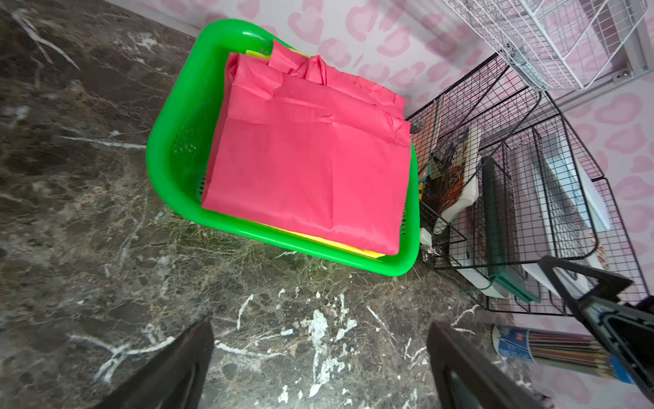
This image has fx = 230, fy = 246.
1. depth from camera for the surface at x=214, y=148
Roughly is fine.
230 mm
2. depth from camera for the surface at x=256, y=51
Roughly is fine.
313 mm
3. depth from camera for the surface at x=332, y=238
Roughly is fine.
260 mm
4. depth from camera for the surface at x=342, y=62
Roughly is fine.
471 mm
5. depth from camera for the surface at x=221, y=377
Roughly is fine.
272 mm
